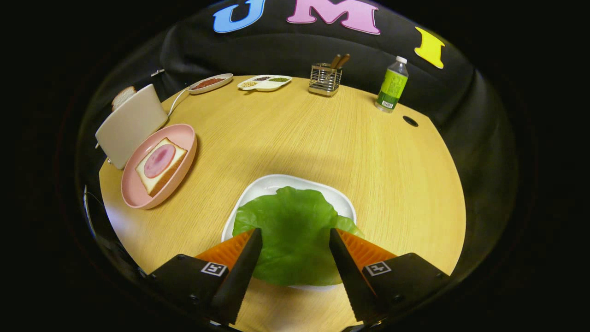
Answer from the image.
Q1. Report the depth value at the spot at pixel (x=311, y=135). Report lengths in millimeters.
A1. 257 mm

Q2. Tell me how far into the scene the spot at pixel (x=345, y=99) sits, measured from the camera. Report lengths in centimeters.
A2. 38.0 cm

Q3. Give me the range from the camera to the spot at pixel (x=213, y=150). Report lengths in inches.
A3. 8.9 in

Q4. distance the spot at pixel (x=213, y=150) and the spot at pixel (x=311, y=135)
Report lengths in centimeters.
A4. 17.2 cm

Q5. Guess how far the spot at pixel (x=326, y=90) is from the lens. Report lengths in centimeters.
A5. 35.7 cm

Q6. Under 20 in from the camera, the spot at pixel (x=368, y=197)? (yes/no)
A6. Yes

